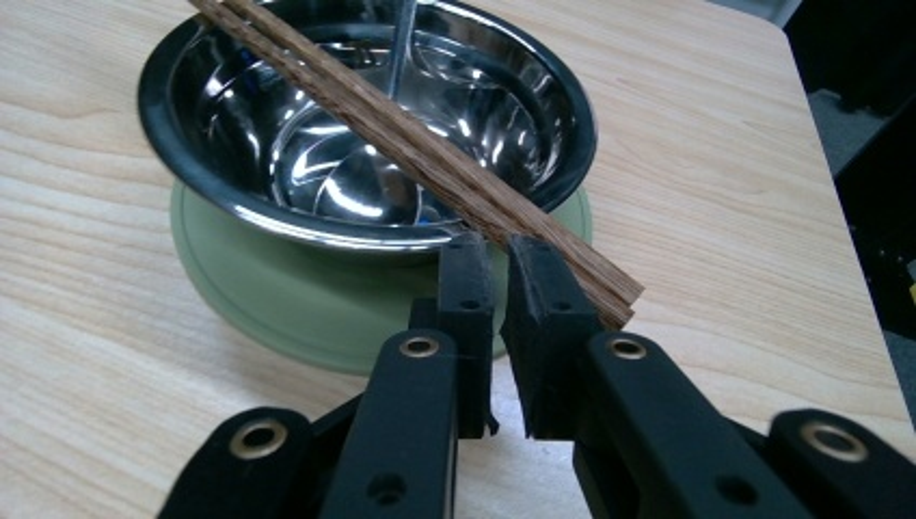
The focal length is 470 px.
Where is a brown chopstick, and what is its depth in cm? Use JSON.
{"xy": [497, 210], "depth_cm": 10.7}
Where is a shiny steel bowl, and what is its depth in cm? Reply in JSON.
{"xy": [247, 139], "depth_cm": 16.2}
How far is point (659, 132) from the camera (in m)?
0.250
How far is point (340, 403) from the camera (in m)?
0.136
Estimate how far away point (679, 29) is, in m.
0.338
